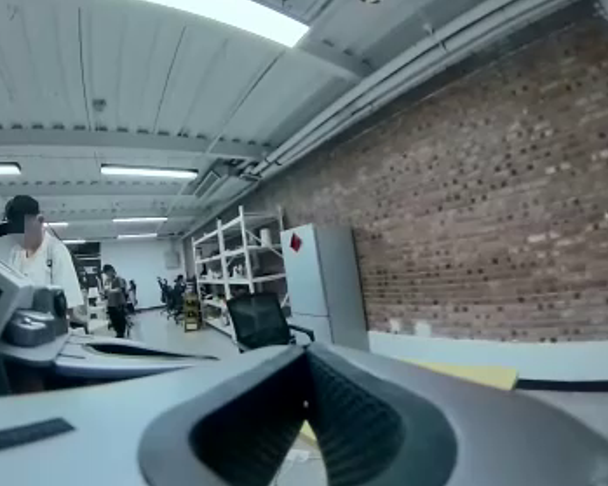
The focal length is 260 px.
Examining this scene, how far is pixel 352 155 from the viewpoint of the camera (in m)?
2.553

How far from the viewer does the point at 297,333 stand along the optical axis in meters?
2.645

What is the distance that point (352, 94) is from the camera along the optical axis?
1.941 meters

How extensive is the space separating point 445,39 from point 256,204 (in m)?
3.466

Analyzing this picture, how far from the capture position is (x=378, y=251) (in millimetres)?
2438

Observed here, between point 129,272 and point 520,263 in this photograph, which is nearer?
point 520,263

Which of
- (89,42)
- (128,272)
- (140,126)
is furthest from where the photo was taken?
(128,272)

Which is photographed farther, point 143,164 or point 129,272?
point 129,272

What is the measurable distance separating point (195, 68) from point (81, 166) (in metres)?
2.515

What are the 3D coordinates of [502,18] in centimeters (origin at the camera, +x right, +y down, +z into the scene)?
(123.7, -135.8, 103.7)

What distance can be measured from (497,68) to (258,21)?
1651 millimetres

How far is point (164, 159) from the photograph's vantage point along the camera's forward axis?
332.5 cm

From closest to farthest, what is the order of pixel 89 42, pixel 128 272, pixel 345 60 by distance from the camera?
pixel 89 42 → pixel 345 60 → pixel 128 272

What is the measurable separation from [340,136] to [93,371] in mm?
2857

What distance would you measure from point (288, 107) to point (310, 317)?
7.165ft

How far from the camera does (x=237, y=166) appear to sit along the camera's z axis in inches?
143.20

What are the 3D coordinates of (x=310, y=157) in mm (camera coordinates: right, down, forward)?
(83, -1029, 3065)

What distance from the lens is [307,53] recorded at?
5.235ft

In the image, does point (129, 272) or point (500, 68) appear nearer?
point (500, 68)

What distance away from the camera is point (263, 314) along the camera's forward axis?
2162mm

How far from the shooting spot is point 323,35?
1645 millimetres

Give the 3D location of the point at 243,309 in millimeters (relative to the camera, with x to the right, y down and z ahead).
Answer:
(-489, 538, 2093)

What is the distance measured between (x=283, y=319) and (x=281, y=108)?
214.5 cm
